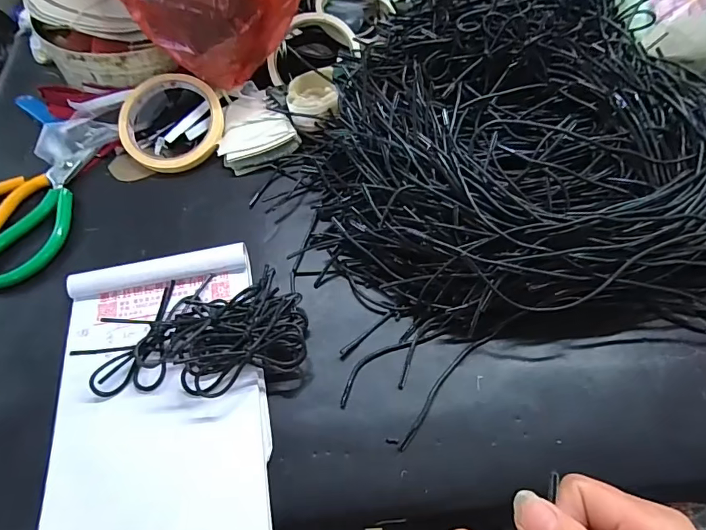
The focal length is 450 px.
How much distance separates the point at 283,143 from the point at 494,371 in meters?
0.263

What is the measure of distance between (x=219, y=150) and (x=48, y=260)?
16.7 cm

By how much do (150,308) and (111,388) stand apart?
6.2cm

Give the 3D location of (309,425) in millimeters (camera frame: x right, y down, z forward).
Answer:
(-28, 104, 293)

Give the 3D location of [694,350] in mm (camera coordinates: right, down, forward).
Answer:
(234, 58, 309)

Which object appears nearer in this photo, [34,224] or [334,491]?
[334,491]

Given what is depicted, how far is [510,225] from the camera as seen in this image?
0.310m

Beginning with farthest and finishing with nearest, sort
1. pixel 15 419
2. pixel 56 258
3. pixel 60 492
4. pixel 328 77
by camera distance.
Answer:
pixel 328 77
pixel 56 258
pixel 15 419
pixel 60 492

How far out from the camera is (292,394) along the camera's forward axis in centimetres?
30.6

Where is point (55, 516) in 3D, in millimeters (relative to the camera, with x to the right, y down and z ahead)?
(-172, 146, 261)

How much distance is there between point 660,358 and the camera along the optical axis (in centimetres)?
30.5

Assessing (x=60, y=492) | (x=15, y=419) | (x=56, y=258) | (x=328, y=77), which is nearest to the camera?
(x=60, y=492)

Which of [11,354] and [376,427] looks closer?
[376,427]

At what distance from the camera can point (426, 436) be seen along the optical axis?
11.28 inches

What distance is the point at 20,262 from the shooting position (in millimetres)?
367

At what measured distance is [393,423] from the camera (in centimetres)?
29.1

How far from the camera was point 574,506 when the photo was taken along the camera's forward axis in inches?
7.92

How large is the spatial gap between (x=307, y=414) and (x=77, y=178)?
0.300m

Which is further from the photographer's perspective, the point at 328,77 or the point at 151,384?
the point at 328,77

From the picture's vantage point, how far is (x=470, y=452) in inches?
11.10

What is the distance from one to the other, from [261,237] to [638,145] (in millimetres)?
295

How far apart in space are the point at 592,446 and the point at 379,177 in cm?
23.4

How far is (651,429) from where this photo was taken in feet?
0.911
